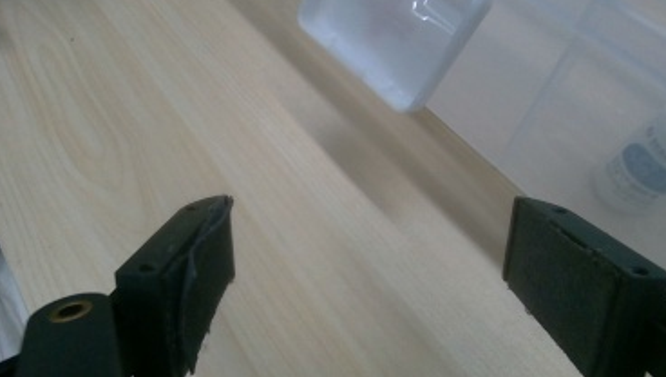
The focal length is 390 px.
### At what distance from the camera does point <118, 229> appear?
about 19.4 cm

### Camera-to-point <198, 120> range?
about 21.5 cm

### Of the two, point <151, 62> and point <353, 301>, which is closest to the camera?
point <353, 301>

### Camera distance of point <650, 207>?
about 17.1 cm

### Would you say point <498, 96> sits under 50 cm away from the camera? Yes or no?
yes

